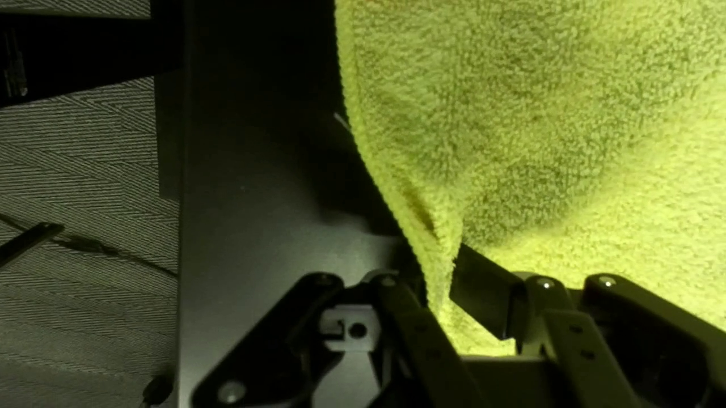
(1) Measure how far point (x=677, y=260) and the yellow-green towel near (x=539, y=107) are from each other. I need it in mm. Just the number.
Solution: 83
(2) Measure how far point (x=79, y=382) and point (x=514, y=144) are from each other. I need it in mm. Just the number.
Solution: 1315
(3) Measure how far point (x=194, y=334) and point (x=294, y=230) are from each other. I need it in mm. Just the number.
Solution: 63
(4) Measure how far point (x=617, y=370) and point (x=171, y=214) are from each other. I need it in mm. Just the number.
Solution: 923
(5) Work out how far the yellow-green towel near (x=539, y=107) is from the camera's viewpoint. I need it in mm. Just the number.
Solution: 141
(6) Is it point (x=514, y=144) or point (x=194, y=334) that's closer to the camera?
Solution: point (x=514, y=144)
